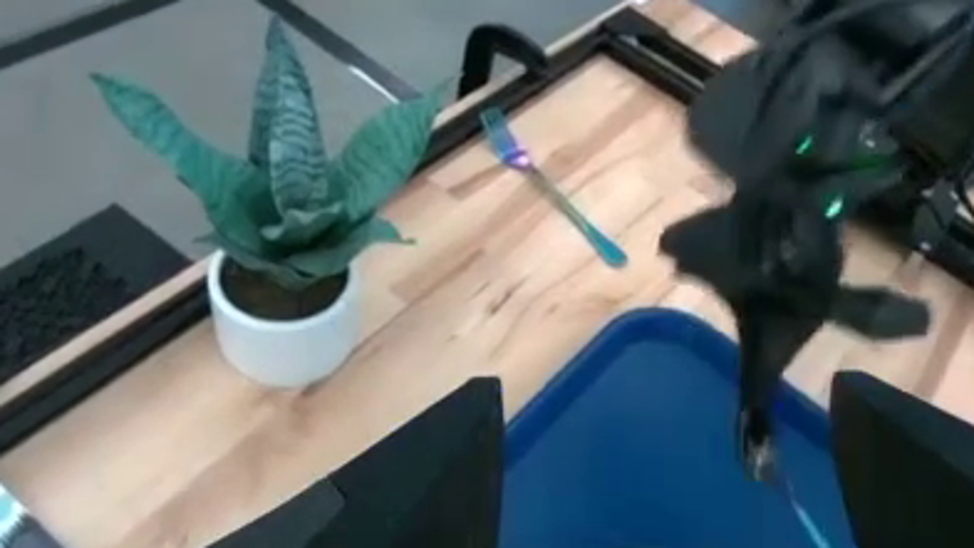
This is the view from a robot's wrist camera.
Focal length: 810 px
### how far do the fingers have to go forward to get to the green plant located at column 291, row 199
Roughly 38.8 cm ahead of the tips.

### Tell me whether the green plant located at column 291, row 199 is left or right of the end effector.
For the green plant located at column 291, row 199, it's left.

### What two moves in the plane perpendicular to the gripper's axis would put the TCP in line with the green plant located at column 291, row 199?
You'd move 20.0 cm left and 7.3 cm down.

